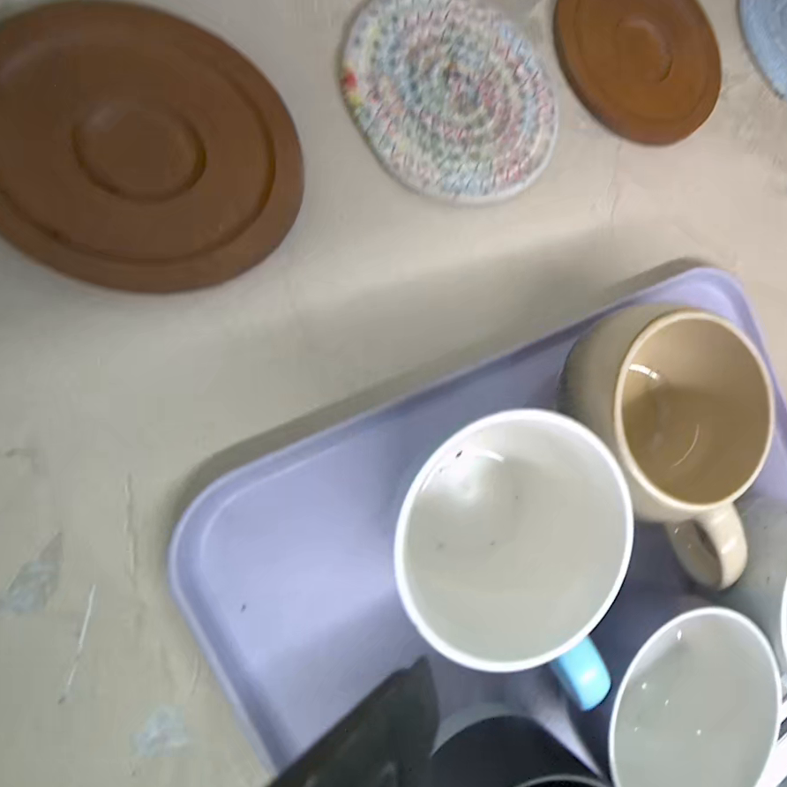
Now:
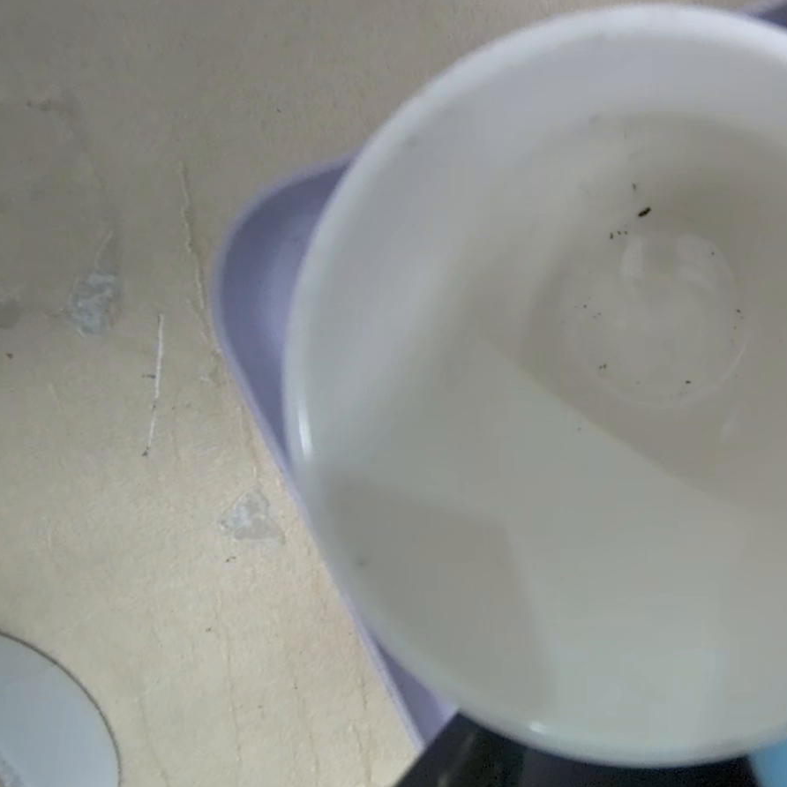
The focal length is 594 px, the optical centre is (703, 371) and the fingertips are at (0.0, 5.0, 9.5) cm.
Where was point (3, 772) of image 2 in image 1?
out of view
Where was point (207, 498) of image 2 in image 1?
[120, 723]
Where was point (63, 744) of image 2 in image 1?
out of view
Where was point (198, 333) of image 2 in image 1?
[127, 590]
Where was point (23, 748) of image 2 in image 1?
out of view
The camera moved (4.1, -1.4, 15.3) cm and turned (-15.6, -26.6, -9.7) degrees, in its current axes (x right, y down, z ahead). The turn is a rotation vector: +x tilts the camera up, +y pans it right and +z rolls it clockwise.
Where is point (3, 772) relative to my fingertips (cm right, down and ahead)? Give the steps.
Same point in image 1: out of view, so can't triangulate
Depth by eye ≈ 16.1 cm
Right of the camera ≈ -19.0 cm
Down from the camera ≈ 10.3 cm
From the fingertips = (right, down, depth) − fingertips = (-19.0, 10.3, 16.1) − (0.0, 5.0, 9.5) = (-19.0, 5.3, 6.6) cm
Would closing now pinch that exact spot? no
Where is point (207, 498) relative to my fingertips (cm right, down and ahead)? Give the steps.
Same point in image 1: (120, 723)
Lens distortion: small
Without the rotation = (120, 723) rotated by (15.6, 26.6, 9.7) degrees = (513, 423)
Disparity in x = 513 − 207 = 306 px
Pixels from centre = 513 − 703 = -190 px
Depth = (focal length × move right − pixels from centre × move ahead) ÷ disparity = (594 × 4.1 − (-190) × 15.3) ÷ 306 = (2435.4 − (-2907)) ÷ 306 = 5342.4 ÷ 306 = 17.5 cm
Right of the camera ≈ -14.6 cm
Down from the camera ≈ 3.5 cm
From the fingertips = (right, down, depth) − fingertips = (-14.6, 3.5, 17.5) − (0.0, 5.0, 9.5) = (-14.6, -1.5, 8.0) cm
Would closing now pinch that exact spot? no
